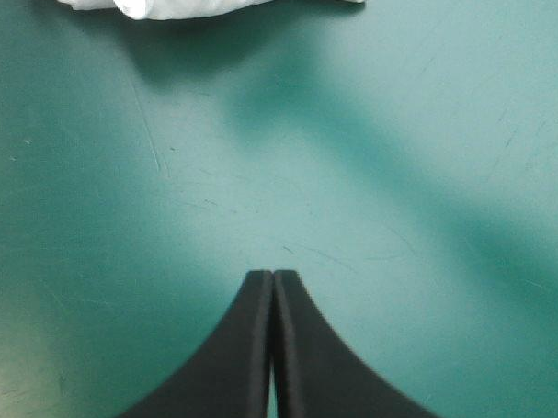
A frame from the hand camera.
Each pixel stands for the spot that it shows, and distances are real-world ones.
How much is the distance from pixel <429, 212> to pixel <40, 312>? The vector from pixel <429, 212> to pixel <40, 312> has a length of 25.5 cm.
Estimate depth: pixel <40, 312>. The z-distance from the camera to pixel <40, 312> is 27.2 cm.
Which one is more in the foreground, pixel <530, 379> or pixel <33, 395>? Between pixel <530, 379> and pixel <33, 395>, the lens is nearest to pixel <33, 395>.
Estimate the camera's range to pixel <429, 212>. Pixel <429, 212> has a depth from the camera of 31.6 cm.
how far is pixel <60, 39> from pixel <33, 395> in real life The actual distance between pixel <33, 395> and pixel <60, 39> is close to 22.3 cm.
What is the depth value of pixel <256, 114>? The camera is separated from pixel <256, 114> by 31.1 cm.
How far does the camera sit from pixel <60, 39>? The camera depth at pixel <60, 39> is 30.1 cm.
